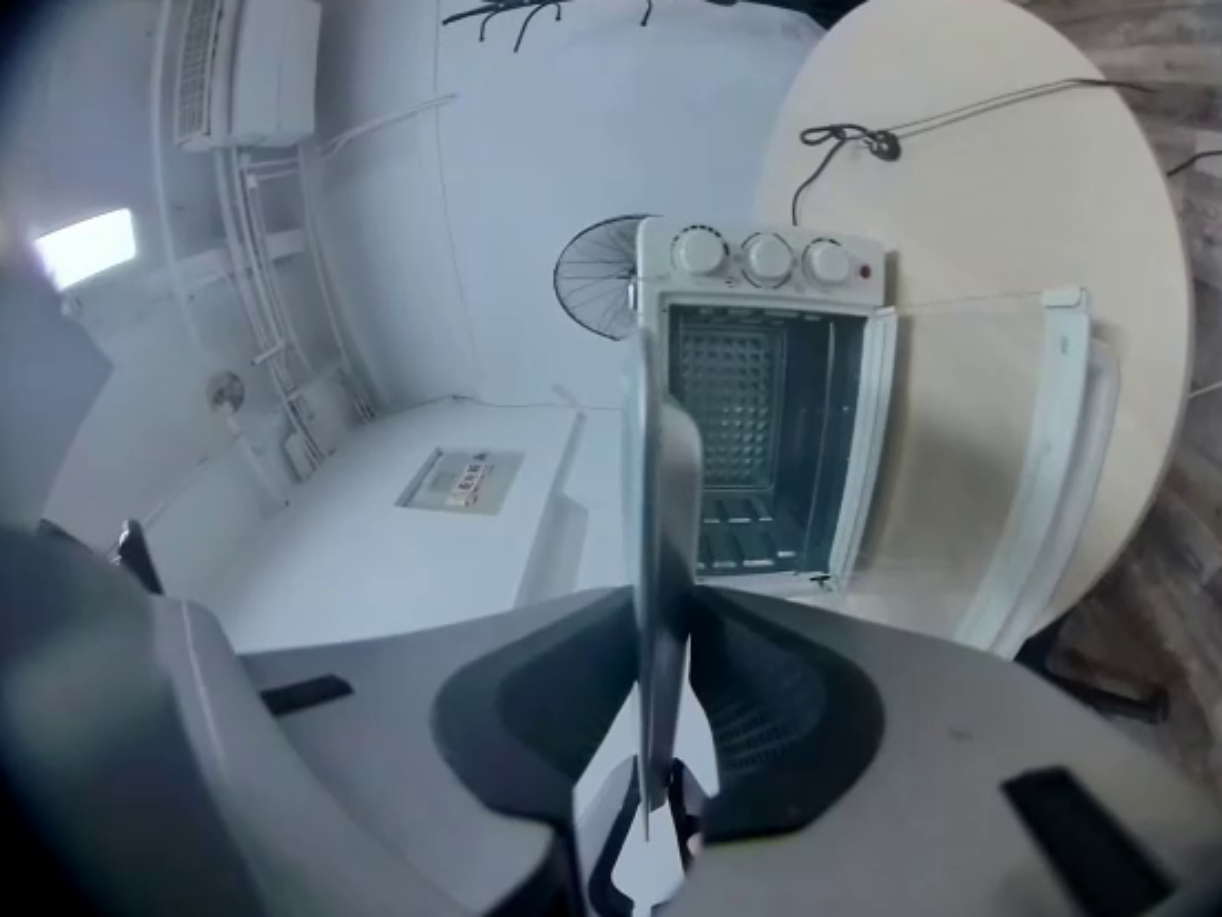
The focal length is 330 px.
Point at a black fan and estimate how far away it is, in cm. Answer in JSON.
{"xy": [594, 273], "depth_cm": 136.0}
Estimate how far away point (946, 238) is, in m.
0.225
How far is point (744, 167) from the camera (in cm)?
136.3
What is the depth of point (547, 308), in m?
1.768
